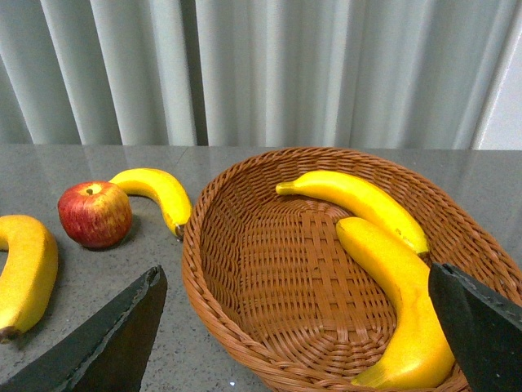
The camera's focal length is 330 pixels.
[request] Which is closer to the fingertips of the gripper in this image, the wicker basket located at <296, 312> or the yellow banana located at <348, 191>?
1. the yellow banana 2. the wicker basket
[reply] 2
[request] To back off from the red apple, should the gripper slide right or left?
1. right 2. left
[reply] 1
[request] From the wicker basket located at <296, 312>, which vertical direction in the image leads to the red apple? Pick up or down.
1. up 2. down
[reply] 1
